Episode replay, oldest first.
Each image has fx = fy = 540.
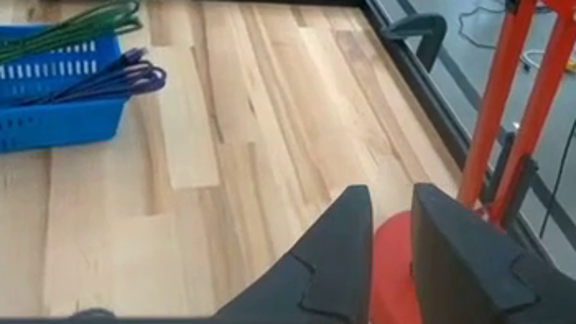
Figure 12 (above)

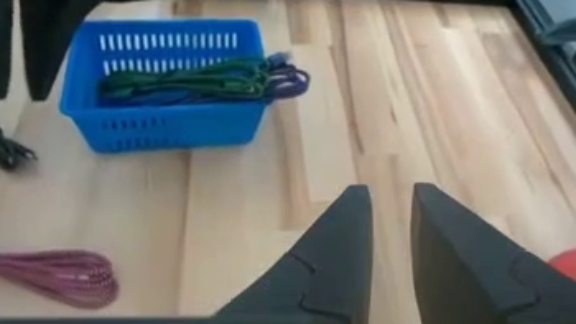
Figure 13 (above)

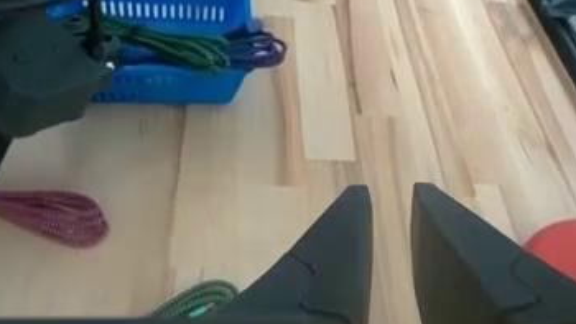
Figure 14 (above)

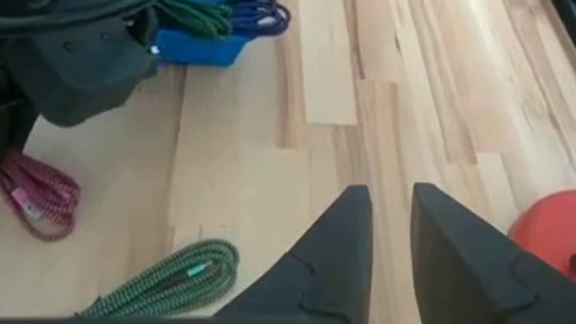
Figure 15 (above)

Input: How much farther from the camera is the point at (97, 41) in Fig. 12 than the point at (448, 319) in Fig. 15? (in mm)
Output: 436 mm
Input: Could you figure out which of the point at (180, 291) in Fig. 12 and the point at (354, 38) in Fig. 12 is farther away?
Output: The point at (354, 38) in Fig. 12
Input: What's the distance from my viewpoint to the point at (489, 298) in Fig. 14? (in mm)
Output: Roughly 64 mm
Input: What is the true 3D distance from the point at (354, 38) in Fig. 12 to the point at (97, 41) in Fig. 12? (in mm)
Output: Roughly 324 mm
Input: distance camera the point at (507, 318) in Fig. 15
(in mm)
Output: Roughly 60 mm
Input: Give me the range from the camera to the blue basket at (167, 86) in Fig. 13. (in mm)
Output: Roughly 423 mm
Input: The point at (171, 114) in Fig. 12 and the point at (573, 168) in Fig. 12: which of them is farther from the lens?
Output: The point at (573, 168) in Fig. 12
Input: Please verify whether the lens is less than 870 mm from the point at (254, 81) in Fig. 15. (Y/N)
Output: Y
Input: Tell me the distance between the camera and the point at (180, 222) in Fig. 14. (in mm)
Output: Roughly 374 mm
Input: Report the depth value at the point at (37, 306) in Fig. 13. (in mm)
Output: Roughly 357 mm
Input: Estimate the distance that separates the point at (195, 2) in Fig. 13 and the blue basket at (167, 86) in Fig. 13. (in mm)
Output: Roughly 206 mm
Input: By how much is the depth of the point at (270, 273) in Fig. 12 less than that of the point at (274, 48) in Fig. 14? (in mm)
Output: 332 mm
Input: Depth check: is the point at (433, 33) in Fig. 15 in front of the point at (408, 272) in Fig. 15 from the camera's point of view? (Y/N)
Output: N
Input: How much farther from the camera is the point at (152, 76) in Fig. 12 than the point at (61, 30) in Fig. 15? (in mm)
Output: 215 mm
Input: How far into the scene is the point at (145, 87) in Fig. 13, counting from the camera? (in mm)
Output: Roughly 434 mm
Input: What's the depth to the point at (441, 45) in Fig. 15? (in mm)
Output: Roughly 491 mm
